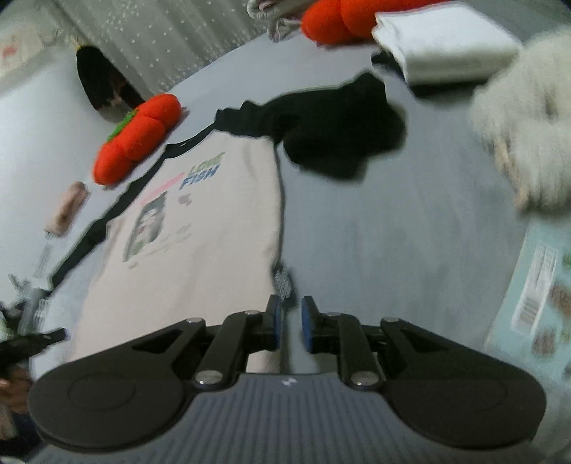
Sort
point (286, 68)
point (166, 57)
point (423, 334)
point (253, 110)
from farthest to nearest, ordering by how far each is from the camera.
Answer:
point (166, 57) → point (286, 68) → point (253, 110) → point (423, 334)

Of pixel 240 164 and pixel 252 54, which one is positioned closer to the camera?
pixel 240 164

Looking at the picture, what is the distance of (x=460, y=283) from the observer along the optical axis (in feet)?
0.472

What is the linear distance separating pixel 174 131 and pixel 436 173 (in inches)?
26.71

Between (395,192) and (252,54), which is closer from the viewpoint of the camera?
(395,192)

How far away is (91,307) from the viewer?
34.1 cm

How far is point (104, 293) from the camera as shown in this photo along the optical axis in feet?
1.121

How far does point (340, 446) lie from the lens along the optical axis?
3.5 cm

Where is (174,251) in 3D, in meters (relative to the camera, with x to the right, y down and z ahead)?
(-0.138, 0.017, 0.305)

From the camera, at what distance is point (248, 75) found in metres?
0.658

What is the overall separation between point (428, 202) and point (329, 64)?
402mm

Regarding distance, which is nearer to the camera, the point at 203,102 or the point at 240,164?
the point at 240,164

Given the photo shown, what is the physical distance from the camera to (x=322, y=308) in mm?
183

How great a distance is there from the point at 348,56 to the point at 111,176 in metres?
0.688

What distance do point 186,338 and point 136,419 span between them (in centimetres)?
3.8

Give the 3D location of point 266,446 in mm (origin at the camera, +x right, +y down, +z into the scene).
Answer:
(-4, 37, 36)

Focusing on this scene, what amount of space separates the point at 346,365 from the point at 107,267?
45.7 cm

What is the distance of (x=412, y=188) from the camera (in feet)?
0.666

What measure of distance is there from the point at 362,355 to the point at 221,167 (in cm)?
35.0

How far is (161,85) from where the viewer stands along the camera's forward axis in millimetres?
2216

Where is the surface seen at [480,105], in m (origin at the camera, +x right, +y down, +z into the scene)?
(0.181, -0.124, 0.177)

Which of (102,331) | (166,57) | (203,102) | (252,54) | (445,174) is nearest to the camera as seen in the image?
(445,174)

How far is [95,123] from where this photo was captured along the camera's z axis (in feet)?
6.741
